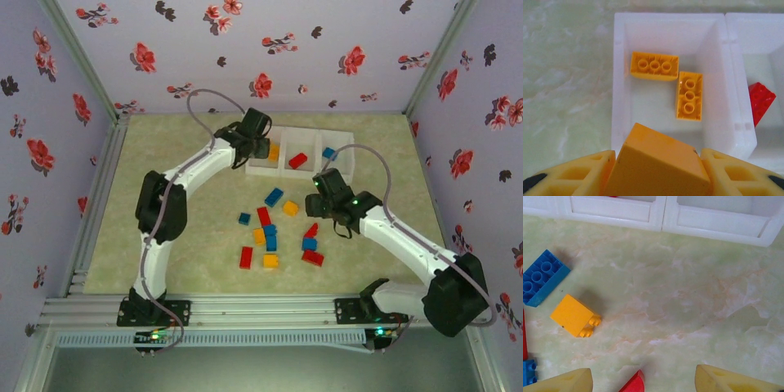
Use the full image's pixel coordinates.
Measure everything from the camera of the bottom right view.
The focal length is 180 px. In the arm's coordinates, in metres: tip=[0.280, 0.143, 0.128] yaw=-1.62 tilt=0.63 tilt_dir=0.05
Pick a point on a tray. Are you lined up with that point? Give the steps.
Tray: at (616, 212)
Spot straight below the gripper: (650, 355)
Error right in the image ≈ -0.032 m
Error up in the image ≈ 0.160 m
Image right, in the arm's axes = (cos(yaw), sin(yaw)) = (cos(-1.62), sin(-1.62)) = (-0.049, -0.999)
Image up, in the arm's axes = (-sin(yaw), cos(yaw)) = (0.999, -0.049)
Move = error right × image right + error up × image up = -0.032 × (-0.049, -0.999) + 0.160 × (0.999, -0.049) = (0.161, 0.024) m
Target = tip + move = (0.280, 0.143) + (0.161, 0.024) = (0.441, 0.167) m
Length of the move = √(0.161² + 0.024²) = 0.163 m
Lined up (within 0.02 m)? 0.163 ≥ 0.02, so no
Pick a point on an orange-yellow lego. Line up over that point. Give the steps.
Orange-yellow lego: at (575, 315)
Spot straight below the gripper: (650, 355)
Error right in the image ≈ -0.077 m
Error up in the image ≈ 0.045 m
Image right, in the arm's axes = (cos(yaw), sin(yaw)) = (cos(-1.62), sin(-1.62)) = (-0.049, -0.999)
Image up, in the arm's axes = (-sin(yaw), cos(yaw)) = (0.999, -0.049)
Move = error right × image right + error up × image up = -0.077 × (-0.049, -0.999) + 0.045 × (0.999, -0.049) = (0.049, 0.075) m
Target = tip + move = (0.280, 0.143) + (0.049, 0.075) = (0.329, 0.218) m
Length of the move = √(0.049² + 0.075²) = 0.090 m
Lined up to begin with (within 0.02 m)? 0.090 ≥ 0.02, so no
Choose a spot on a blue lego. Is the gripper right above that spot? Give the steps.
Blue lego: at (539, 283)
Spot straight below the gripper: (650, 355)
Error right in the image ≈ -0.129 m
Error up in the image ≈ 0.087 m
Image right, in the arm's axes = (cos(yaw), sin(yaw)) = (cos(-1.62), sin(-1.62)) = (-0.049, -0.999)
Image up, in the arm's axes = (-sin(yaw), cos(yaw)) = (0.999, -0.049)
Move = error right × image right + error up × image up = -0.129 × (-0.049, -0.999) + 0.087 × (0.999, -0.049) = (0.093, 0.125) m
Target = tip + move = (0.280, 0.143) + (0.093, 0.125) = (0.373, 0.268) m
Length of the move = √(0.093² + 0.125²) = 0.156 m
Lined up (within 0.02 m)? 0.156 ≥ 0.02, so no
